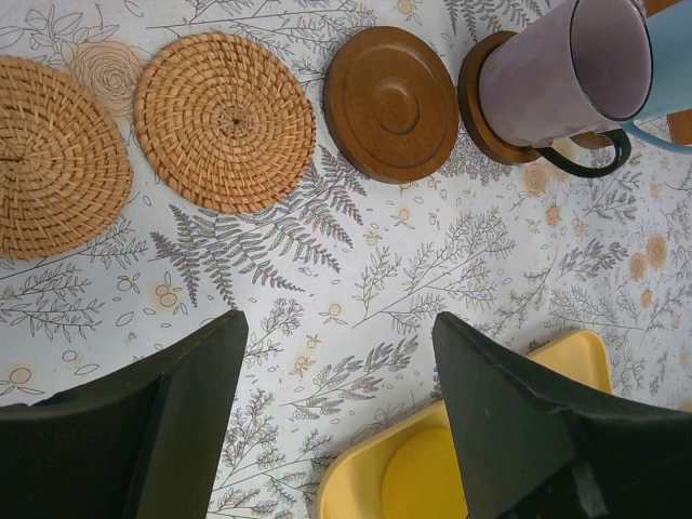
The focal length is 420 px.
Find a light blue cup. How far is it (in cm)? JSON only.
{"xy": [668, 27], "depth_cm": 31.1}
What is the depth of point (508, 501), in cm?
8.2
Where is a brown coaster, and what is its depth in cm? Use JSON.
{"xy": [390, 103], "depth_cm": 30.1}
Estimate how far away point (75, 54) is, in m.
0.220
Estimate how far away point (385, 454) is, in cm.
30.0
